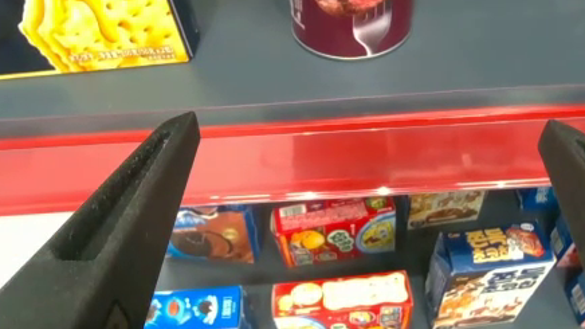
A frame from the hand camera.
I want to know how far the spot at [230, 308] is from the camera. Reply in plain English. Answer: From where the picture was taken, the spot at [230, 308] is about 474 mm away.
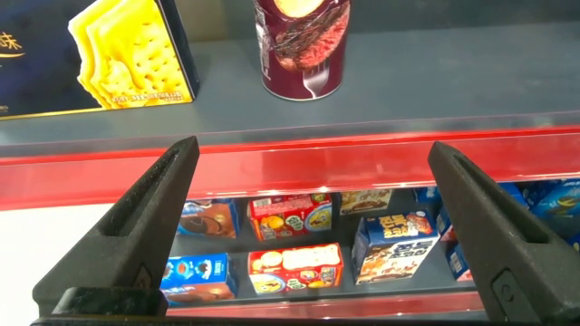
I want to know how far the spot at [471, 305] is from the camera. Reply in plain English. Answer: From where the picture was taken, the spot at [471, 305] is about 530 mm away.
